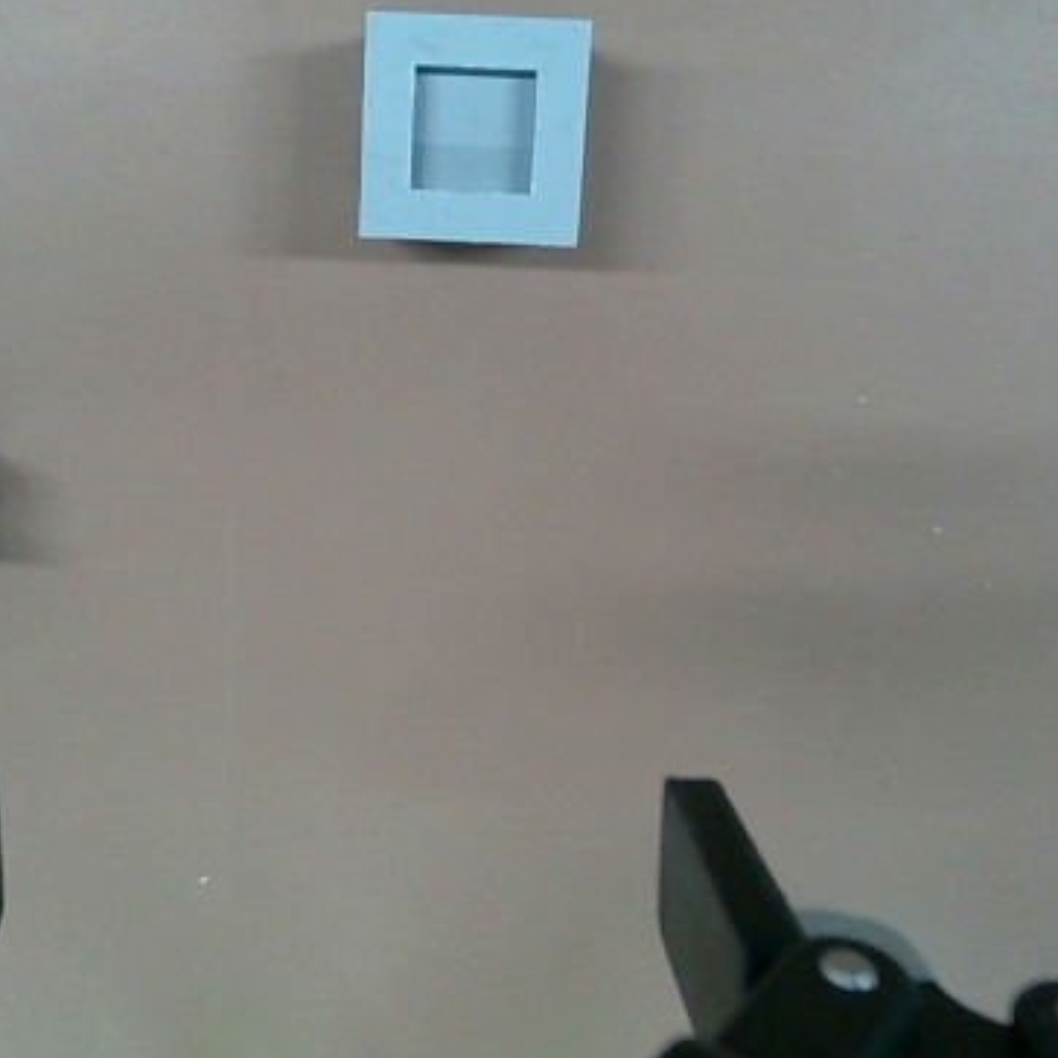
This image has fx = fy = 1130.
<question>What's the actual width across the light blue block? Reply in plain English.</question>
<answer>It measures about 0.088 metres.</answer>
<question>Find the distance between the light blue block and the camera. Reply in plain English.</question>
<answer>Roughly 0.465 metres.</answer>
